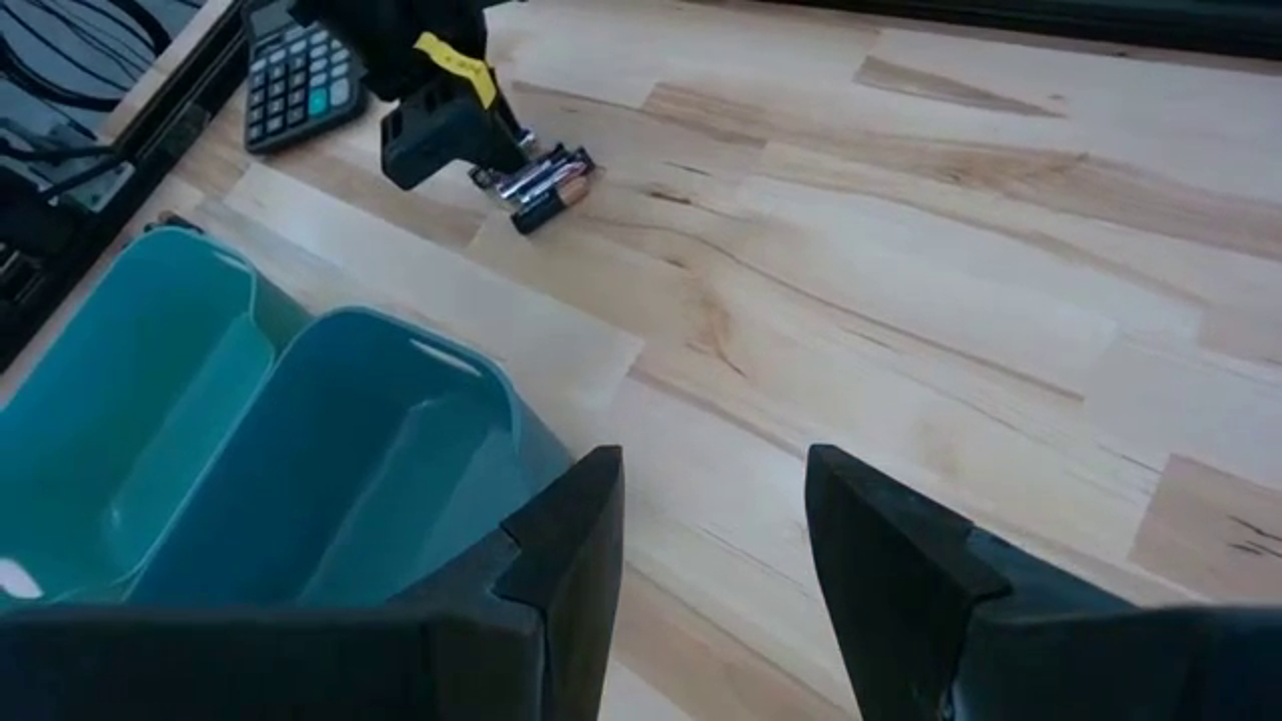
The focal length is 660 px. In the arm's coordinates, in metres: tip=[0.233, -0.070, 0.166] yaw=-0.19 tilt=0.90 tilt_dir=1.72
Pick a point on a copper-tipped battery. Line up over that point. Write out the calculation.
Copper-tipped battery: pixel (567, 193)
Going straight down, the gripper lands at: (846, 606)
Gap right in the picture ≈ -0.130 m
Gap up in the picture ≈ 0.236 m
Picture right, in the arm's axes = (cos(yaw), sin(yaw)) = (cos(-0.19), sin(-0.19)) = (0.982, -0.189)
Picture up, in the arm's axes = (-sin(yaw), cos(yaw)) = (0.189, 0.982)
Move = gap right × picture right + gap up × picture up = -0.130 × (0.982, -0.189) + 0.236 × (0.189, 0.982) = (-0.083, 0.256) m
New position = tip + move = (0.233, -0.070) + (-0.083, 0.256) = (0.150, 0.186) m
Length of the move = √((-0.083)² + 0.256²) = 0.269 m
Lined up to begin with (within 0.02 m)? 0.269 ≥ 0.02, so no
